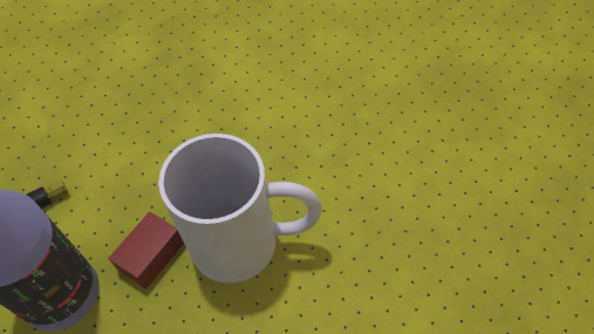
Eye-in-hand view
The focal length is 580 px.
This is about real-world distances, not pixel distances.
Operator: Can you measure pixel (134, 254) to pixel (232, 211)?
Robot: 0.08 m.
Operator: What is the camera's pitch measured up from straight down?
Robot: 32°.
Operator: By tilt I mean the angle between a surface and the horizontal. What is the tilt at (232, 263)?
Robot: 90°.
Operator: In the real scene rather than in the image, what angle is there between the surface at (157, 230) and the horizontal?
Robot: 0°.
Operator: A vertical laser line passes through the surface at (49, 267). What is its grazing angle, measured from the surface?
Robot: 0°.
